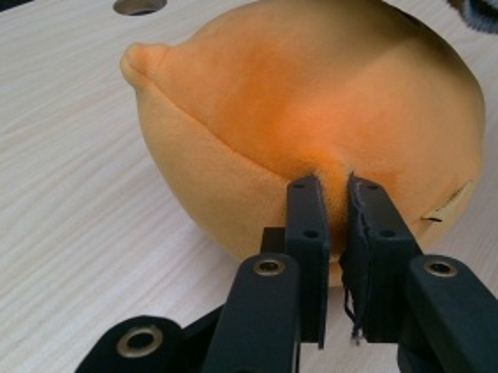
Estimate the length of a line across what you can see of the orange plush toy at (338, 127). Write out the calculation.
Actual size ≈ 12.8 cm
Edge pixels: (171, 187), (475, 79)
Size in the image = √((475 - 171)² + (187 - 79)²) = 323 px
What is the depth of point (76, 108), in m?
0.259
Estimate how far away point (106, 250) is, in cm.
18.8
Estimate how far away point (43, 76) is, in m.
0.283
